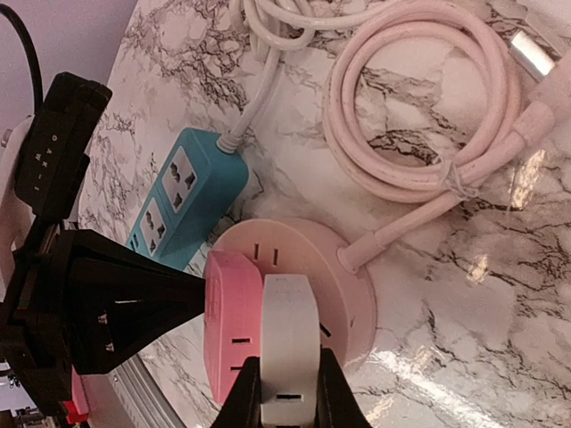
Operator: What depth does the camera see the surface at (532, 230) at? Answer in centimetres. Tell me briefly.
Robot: The surface at (532, 230) sits 9.4 centimetres from the camera.
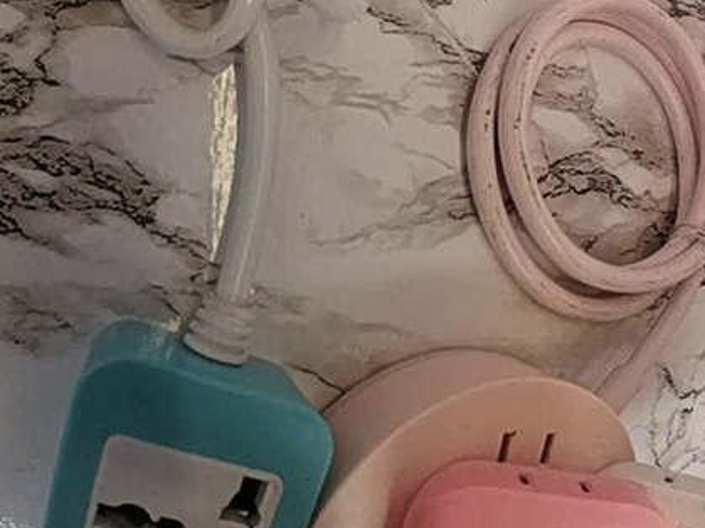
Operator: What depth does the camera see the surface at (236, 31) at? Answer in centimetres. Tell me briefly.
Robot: The surface at (236, 31) sits 10.7 centimetres from the camera.
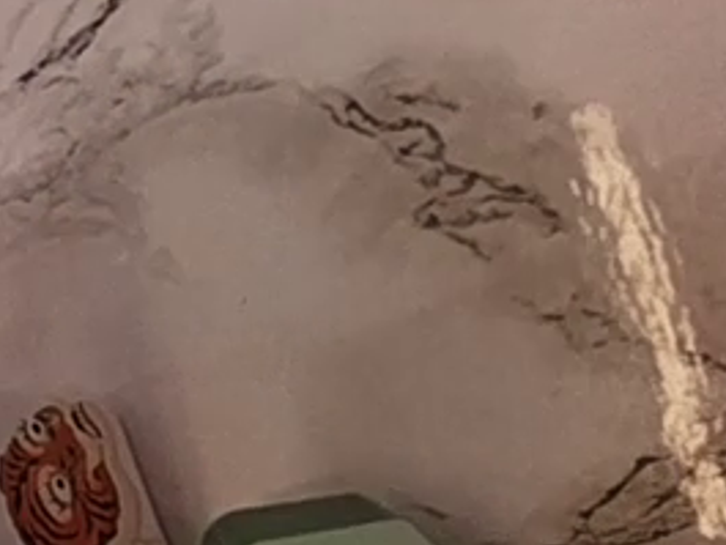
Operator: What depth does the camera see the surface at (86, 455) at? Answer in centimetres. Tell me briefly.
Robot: The surface at (86, 455) sits 14.5 centimetres from the camera.
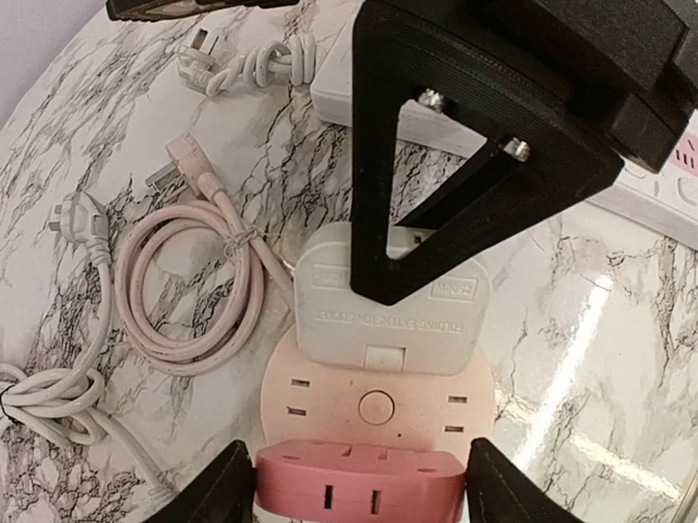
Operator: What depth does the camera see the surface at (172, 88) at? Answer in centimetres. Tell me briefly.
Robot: The surface at (172, 88) sits 23.8 centimetres from the camera.
